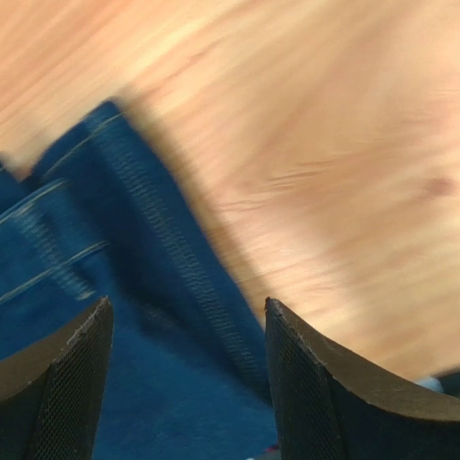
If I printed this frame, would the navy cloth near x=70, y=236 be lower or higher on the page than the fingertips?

In the frame, the navy cloth near x=70, y=236 appears higher than the fingertips.

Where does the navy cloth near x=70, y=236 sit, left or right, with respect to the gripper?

Easy: left.

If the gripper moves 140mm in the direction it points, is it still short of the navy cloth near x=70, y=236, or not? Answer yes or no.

No

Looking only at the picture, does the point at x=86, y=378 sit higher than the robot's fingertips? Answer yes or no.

No.

